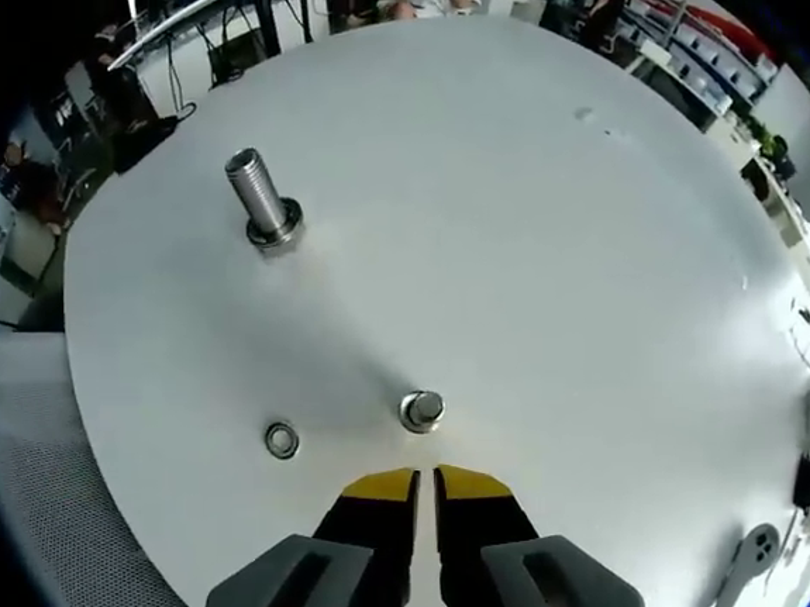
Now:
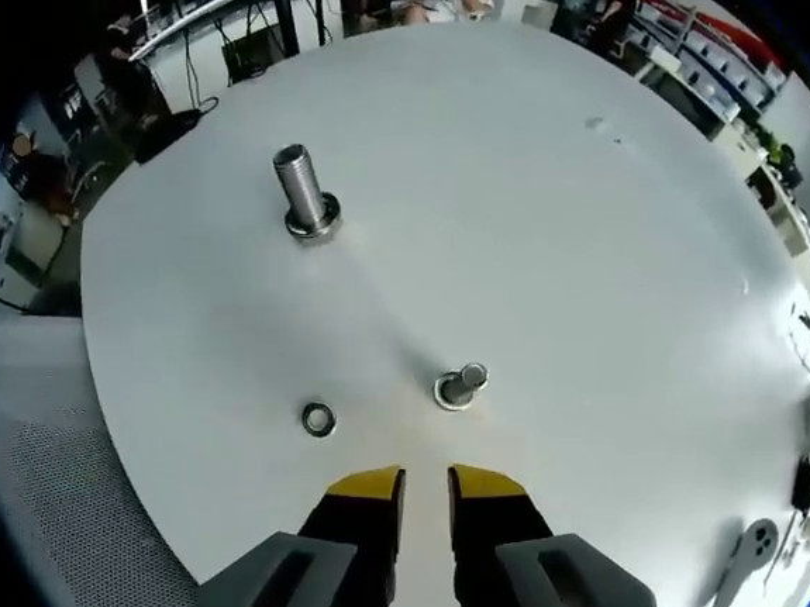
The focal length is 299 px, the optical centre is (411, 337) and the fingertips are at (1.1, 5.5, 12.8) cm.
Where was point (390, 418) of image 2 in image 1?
[356, 439]
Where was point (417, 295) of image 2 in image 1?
[385, 303]
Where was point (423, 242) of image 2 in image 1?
[393, 246]
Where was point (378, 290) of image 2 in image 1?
[343, 300]
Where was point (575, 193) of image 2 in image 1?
[563, 188]
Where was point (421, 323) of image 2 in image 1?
[389, 334]
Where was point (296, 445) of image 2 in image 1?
[262, 467]
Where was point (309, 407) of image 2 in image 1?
[273, 428]
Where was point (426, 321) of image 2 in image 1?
[394, 333]
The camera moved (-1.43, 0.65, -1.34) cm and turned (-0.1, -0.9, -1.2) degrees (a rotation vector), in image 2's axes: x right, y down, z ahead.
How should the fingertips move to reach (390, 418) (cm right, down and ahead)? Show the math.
Match in image 1: (356, 439)
Lens distortion: too large to triangulate
Depth by eye ≈ 14.9 cm
Right of the camera ≈ -1.1 cm
Down from the camera ≈ 4.2 cm
Offset = (right, down, depth) - fingertips = (-1.1, 4.2, 14.9) - (1.1, 5.5, 12.8) = (-2.2, -1.3, 2.1) cm
Between the fingers? no
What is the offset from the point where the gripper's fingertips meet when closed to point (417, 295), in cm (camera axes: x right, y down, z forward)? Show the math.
Match in image 1: (385, 303)
Lens distortion: small
Without the rotation = (385, 303) rotated by (0.1, 0.9, 1.2) degrees = (390, 302)
Parallax in x = 390 - 417 = -27 px
Pixels from centre = 390 - 411 = -21 px
Depth = (focal length × move right - pixels from centre × move ahead) / parallax = (299 × (-1.43) - (-21) × (-1.34)) / (-27) = (-427.57 - 28.14) / (-27) = -455.71 / (-27) = 16.9 cm
Right of the camera = (x - centre x) × depth / focal length = (417 - 411) × 16.9 / 299 = 0.3 cm
Down from the camera = (y - centre y) × depth / focal length = (295 - 337) × 16.9 / 299 = -2.4 cm
Offset = (right, down, depth) - fingertips = (0.3, -2.4, 16.9) - (1.1, 5.5, 12.8) = (-0.8, -7.9, 4.1) cm
Between the fingers? no
